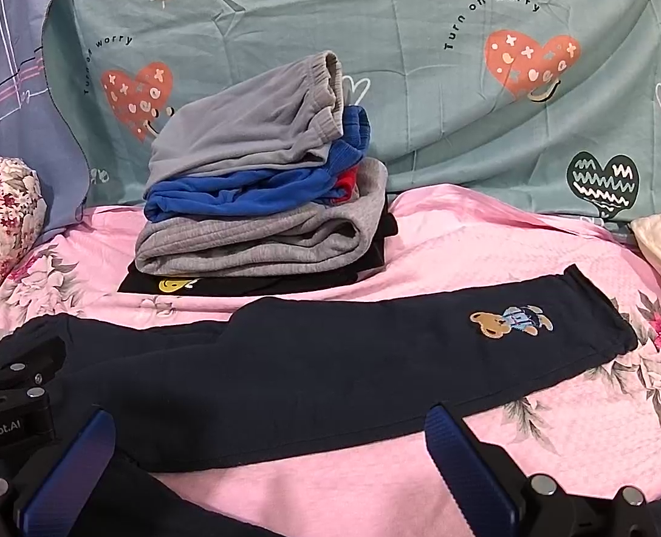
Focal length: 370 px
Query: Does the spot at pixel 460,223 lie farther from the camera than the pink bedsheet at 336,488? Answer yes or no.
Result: Yes
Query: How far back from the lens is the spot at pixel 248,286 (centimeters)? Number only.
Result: 35.4
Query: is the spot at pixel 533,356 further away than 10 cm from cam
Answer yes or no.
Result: Yes
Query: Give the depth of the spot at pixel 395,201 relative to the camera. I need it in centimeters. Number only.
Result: 47.2
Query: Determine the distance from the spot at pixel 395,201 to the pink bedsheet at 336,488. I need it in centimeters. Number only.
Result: 35.7
